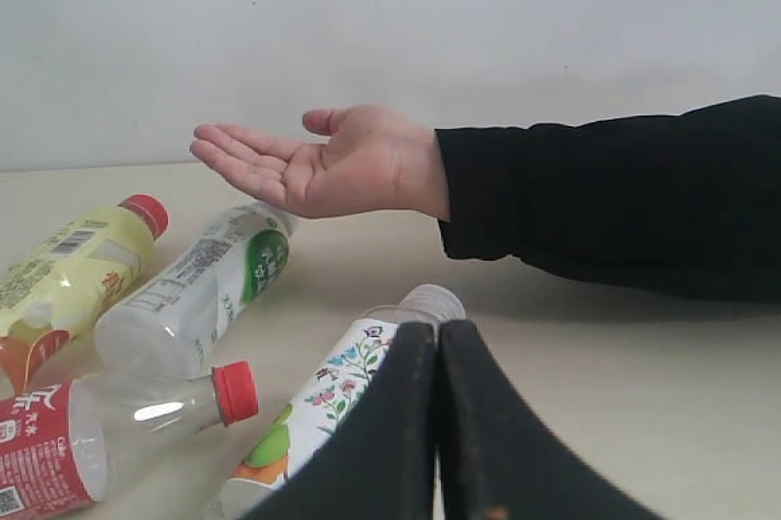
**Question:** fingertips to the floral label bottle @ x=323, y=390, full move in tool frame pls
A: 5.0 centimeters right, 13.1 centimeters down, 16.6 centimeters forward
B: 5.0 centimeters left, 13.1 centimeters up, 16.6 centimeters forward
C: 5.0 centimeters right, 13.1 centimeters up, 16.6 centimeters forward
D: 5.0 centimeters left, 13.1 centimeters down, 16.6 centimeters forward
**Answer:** D

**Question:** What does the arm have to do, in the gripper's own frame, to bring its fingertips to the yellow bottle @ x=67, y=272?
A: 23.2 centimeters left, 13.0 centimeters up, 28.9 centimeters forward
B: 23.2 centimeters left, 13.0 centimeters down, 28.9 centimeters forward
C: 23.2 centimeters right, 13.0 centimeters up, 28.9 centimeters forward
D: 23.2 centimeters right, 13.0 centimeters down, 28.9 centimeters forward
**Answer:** B

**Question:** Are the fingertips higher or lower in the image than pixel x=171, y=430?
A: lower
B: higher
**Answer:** B

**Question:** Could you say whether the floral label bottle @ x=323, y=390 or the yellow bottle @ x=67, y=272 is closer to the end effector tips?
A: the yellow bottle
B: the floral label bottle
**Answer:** B

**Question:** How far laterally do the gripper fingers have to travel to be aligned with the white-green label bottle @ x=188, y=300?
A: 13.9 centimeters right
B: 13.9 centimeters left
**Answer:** B

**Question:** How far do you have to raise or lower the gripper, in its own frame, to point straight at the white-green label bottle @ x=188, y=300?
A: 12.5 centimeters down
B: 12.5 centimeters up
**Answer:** A

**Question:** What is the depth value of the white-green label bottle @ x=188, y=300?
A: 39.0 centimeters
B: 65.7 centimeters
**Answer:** A

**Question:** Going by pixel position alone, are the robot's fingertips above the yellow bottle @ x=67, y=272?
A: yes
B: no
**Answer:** B

